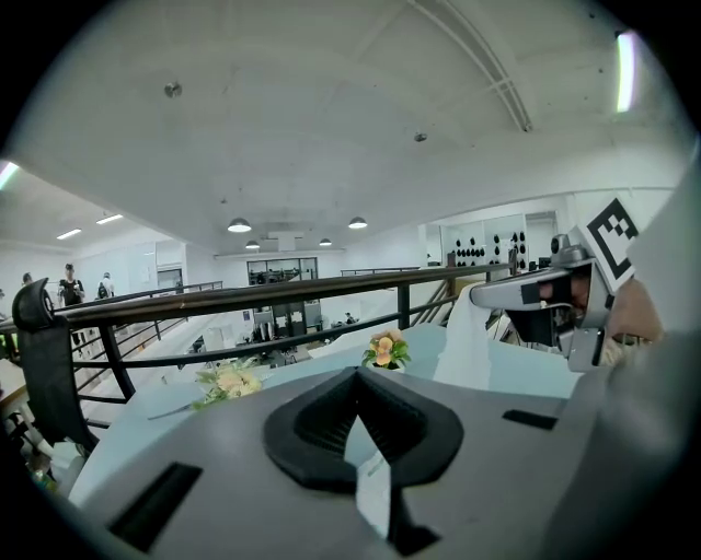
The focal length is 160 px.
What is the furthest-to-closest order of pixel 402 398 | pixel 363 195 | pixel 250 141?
1. pixel 363 195
2. pixel 250 141
3. pixel 402 398

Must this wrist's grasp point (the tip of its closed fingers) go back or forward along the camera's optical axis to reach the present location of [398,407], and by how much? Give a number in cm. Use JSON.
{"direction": "back", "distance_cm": 4.8}

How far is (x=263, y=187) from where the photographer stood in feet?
11.25

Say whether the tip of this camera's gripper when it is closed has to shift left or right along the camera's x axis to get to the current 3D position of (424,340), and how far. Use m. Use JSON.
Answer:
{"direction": "right", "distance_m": 0.272}

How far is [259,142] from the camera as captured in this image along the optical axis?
85.57 inches

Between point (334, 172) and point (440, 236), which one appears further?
point (440, 236)

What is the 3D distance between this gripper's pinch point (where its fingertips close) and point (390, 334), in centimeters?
28.7

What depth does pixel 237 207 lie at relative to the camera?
12.415 ft

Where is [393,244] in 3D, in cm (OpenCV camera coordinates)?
(127.7, -118.7, 501.6)

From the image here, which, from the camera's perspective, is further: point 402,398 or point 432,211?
point 432,211

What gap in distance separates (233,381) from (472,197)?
4.01 metres

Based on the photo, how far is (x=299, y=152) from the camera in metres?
2.67

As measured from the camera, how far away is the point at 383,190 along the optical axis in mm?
4156

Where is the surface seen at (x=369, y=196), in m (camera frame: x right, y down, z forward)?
(0.498, -2.563, 4.575)

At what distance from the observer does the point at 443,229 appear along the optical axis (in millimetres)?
4887

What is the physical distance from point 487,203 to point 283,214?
5451mm

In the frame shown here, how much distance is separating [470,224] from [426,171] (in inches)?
100.24

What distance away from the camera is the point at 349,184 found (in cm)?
393.8

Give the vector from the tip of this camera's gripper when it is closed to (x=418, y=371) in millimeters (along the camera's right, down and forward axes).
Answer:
(176, 196, 301)

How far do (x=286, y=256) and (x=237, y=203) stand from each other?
2.77m

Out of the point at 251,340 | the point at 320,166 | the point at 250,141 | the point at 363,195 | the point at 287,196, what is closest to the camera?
the point at 250,141

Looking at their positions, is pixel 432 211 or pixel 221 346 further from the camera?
pixel 221 346

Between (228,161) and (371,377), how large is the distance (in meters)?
4.03

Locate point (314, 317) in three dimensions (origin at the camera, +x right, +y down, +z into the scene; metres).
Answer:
(-1.705, 1.599, 7.238)

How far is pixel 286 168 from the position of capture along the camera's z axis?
3.05 metres

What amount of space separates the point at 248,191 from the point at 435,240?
5490mm

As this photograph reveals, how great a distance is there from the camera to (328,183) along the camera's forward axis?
380.9cm
